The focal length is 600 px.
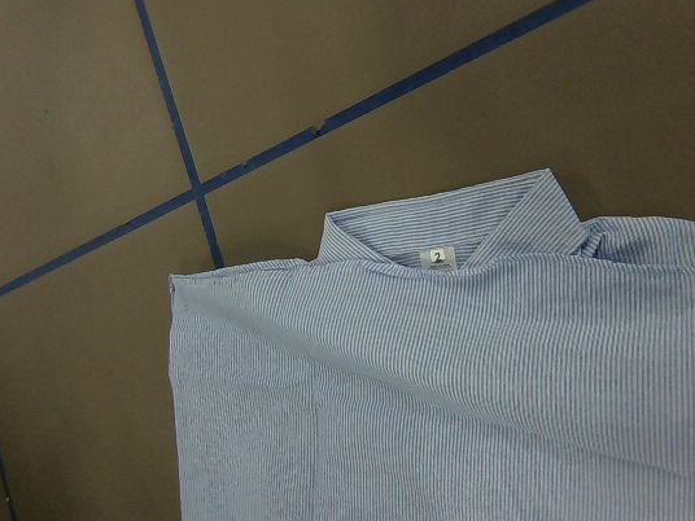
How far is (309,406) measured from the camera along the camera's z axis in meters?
0.453

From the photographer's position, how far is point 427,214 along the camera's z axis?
39.6 centimetres

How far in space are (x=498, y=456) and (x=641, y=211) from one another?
180 mm

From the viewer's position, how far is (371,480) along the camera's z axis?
43.4cm

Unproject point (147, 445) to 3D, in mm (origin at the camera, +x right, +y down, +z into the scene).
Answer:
(-184, 170, 559)

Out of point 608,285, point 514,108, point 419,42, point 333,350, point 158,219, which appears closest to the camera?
point 608,285

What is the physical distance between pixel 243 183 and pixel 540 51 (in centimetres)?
24.4

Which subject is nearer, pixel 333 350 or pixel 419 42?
pixel 419 42

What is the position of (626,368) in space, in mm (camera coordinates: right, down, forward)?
(158, 61, 335)

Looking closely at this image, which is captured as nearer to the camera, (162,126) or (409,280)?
(409,280)

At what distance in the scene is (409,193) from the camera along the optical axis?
413mm

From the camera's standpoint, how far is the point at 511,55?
1.214 feet

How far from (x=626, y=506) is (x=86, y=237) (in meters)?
0.506

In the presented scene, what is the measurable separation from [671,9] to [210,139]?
34.2 centimetres

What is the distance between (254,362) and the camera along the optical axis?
0.473 m

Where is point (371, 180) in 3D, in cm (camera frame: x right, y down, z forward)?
(1.7, -5.7, 42.6)

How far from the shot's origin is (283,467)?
0.465 m

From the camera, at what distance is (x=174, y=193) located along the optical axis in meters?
0.522

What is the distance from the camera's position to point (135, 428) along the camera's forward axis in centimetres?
56.6

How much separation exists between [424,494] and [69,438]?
39.3cm

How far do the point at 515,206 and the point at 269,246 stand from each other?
20.0 centimetres

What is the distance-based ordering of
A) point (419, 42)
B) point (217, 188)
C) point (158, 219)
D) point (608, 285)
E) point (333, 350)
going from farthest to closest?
point (158, 219) > point (217, 188) > point (333, 350) > point (419, 42) > point (608, 285)

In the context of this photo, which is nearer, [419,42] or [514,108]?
[514,108]
